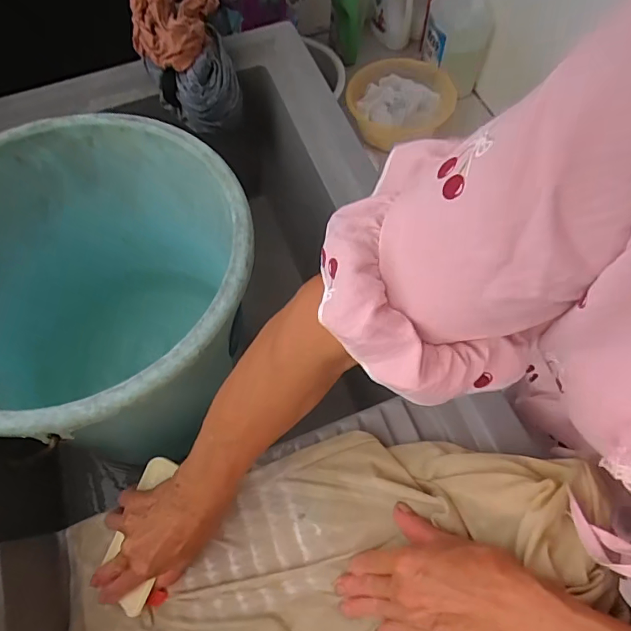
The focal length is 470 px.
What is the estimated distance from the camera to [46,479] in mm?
599

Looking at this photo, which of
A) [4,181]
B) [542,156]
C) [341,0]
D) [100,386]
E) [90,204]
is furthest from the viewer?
[341,0]

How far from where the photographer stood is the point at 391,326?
221mm

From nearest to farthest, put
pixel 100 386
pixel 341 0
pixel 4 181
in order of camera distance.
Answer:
1. pixel 4 181
2. pixel 100 386
3. pixel 341 0

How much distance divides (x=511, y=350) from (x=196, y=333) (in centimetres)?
23.2

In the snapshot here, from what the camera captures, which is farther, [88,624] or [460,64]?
[460,64]

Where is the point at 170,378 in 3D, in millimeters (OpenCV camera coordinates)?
(-114, 51, 361)

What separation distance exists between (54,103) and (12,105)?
2.06 inches

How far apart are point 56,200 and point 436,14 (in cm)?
107.1

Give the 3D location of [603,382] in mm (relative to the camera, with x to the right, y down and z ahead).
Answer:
(141, 34, 237)

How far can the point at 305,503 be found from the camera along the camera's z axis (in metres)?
0.415

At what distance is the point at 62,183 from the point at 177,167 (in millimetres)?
131

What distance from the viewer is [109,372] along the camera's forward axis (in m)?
0.662

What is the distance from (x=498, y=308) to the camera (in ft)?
0.679

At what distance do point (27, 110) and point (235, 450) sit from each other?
0.560 meters

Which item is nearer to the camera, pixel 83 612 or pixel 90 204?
pixel 83 612

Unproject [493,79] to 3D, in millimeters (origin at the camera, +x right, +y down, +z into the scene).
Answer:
(514, -675, 1473)

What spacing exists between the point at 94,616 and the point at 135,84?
0.613 metres

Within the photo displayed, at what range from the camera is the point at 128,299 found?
0.657 metres

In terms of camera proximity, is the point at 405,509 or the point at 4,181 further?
the point at 4,181

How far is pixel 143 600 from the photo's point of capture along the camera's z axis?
390mm

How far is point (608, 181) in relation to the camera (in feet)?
0.521

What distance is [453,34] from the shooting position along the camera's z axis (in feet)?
3.949
